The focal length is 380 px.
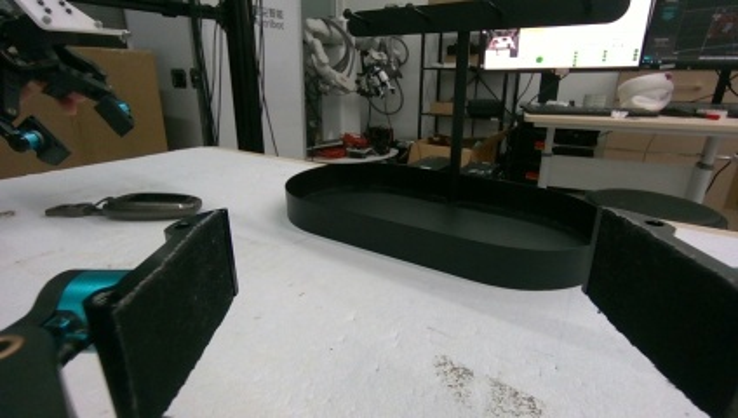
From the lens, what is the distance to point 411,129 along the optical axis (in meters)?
3.543

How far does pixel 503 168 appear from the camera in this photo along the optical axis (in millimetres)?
2933

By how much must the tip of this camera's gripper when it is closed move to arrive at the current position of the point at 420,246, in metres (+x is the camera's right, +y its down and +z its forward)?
(0.028, 0.021, 0.160)

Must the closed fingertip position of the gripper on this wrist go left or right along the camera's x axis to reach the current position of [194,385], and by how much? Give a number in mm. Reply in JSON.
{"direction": "left", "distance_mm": 87}

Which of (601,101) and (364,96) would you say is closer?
(601,101)

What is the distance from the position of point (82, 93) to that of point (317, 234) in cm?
28.8

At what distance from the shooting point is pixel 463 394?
0.164 m

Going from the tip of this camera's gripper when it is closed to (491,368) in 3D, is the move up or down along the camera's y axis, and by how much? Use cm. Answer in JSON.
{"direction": "down", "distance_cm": 6.9}

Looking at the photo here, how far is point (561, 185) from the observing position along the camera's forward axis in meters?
1.803

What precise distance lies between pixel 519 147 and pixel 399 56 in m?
1.380

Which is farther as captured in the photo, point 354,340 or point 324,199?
point 324,199

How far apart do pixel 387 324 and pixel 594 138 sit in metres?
2.037

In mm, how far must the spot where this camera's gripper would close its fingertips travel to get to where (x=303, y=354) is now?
108

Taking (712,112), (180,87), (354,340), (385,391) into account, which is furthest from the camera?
(180,87)

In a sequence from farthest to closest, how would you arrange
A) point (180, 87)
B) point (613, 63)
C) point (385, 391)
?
point (180, 87), point (613, 63), point (385, 391)

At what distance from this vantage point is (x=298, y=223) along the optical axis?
34.1cm

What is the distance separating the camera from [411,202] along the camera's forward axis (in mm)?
410

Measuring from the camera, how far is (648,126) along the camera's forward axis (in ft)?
3.854

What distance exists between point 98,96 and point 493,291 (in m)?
0.430

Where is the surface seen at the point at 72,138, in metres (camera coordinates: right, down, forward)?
(-1.270, -0.301, 1.608)

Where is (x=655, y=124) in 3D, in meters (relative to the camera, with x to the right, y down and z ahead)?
(0.891, -0.262, 1.167)

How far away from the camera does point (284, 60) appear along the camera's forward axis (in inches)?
97.83

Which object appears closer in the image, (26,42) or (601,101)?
(26,42)

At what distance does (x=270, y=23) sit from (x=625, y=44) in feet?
6.247

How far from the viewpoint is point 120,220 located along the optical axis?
0.365 metres

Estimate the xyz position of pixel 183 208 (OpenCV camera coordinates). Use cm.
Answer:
(-18.0, -0.1, 36.6)

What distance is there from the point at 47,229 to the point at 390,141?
128.24 inches
